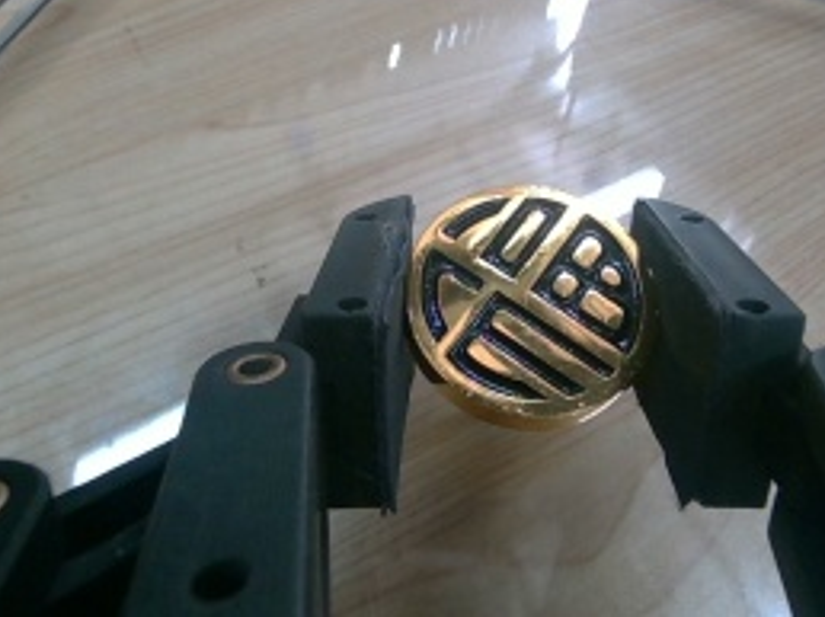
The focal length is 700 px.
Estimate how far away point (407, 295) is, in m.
0.092
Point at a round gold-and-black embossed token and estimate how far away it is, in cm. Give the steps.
Pixel: (532, 314)
Opposite edges: (524, 190), (524, 423)
Size in pixels = 423 - 190 = 233 px
Physical size ≈ 3.2 cm
Distance from the camera = focal length × physical size / size in pixels = 700 × 3.2 / 233 = 9.6 cm
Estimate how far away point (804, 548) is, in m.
0.068
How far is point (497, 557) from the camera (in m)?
0.108
